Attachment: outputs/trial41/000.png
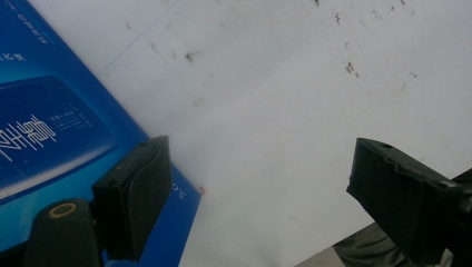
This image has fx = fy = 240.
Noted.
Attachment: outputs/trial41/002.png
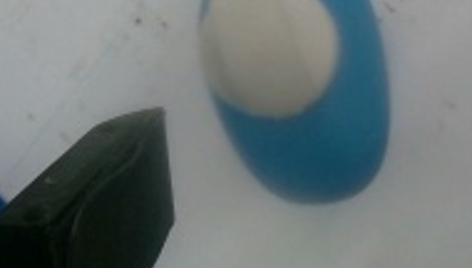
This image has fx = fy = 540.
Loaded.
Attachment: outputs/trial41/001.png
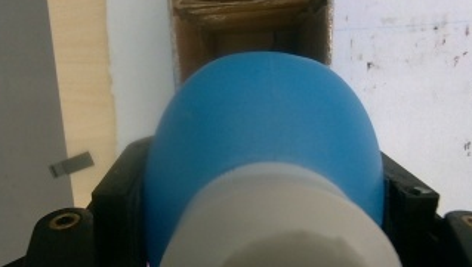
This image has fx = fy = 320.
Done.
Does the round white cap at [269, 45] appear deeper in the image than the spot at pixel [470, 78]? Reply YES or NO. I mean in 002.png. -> NO
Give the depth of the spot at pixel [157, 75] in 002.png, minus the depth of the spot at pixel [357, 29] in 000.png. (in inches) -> 5.2
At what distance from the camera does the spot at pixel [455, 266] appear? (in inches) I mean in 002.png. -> 11.9
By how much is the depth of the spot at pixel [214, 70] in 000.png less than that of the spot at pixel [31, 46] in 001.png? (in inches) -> 32.2
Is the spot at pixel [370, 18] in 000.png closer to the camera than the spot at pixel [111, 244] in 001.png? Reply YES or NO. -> NO
